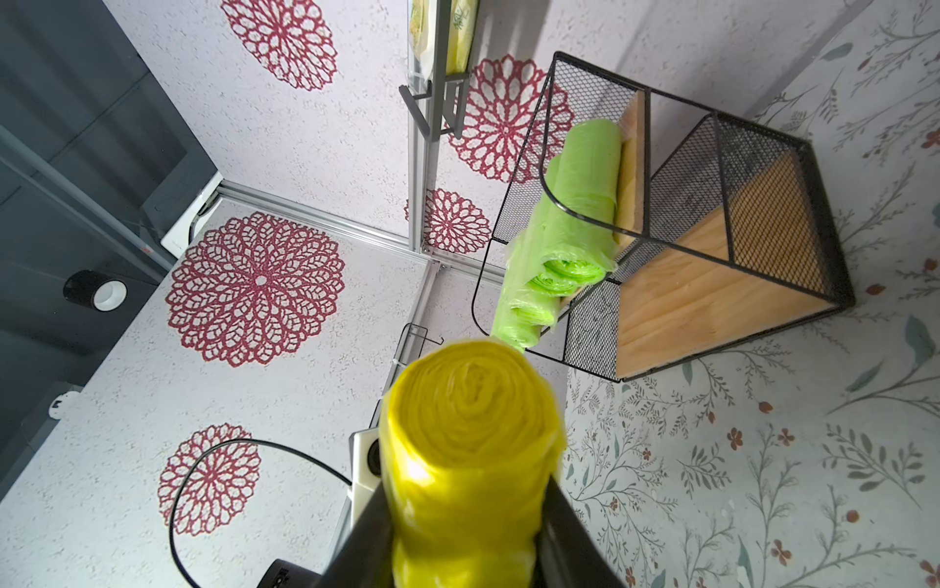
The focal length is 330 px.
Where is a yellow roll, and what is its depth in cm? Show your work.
Pixel: (471, 433)
Edge pixels: (382, 463), (558, 463)
Size in pixels = 558 - 382 = 176 px
Real size: about 3.9 cm
Depth = focal length * real size / size in pixels = 330 * 3.9 / 176 = 7.3 cm
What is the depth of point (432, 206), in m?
0.739
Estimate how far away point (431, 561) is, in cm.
6.9
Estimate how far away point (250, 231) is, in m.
0.837
